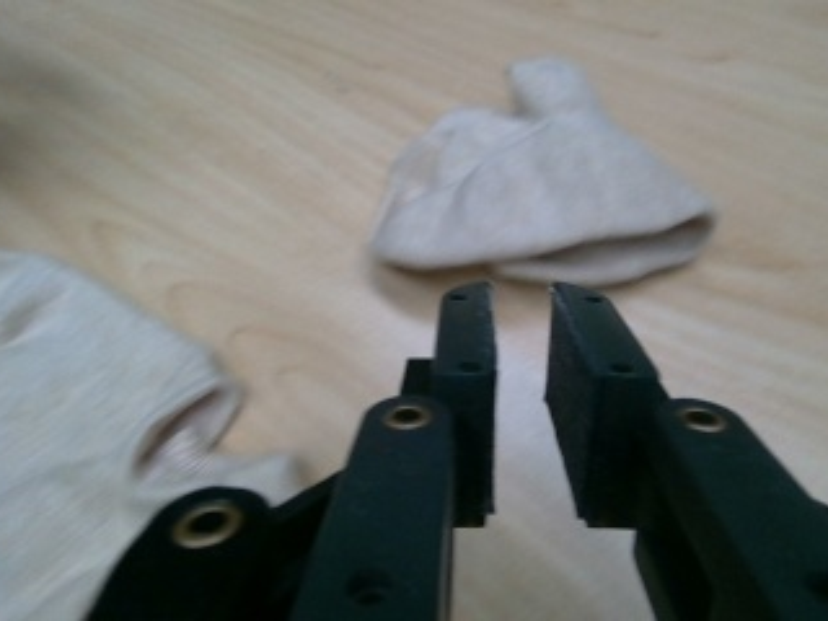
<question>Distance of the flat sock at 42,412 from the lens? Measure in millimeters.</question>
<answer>~152 mm.</answer>
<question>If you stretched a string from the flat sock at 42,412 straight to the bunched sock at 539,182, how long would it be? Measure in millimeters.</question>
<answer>~153 mm.</answer>
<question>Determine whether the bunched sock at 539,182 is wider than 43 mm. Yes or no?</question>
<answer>Yes.</answer>
